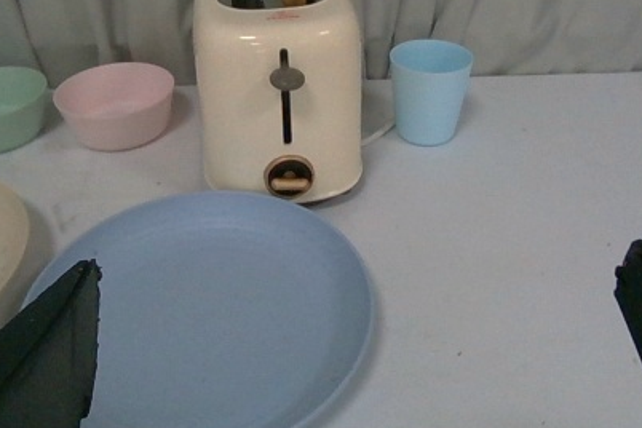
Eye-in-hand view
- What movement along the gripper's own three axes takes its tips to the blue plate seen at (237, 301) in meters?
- Left: 0.040 m / down: 0.258 m / forward: 0.243 m
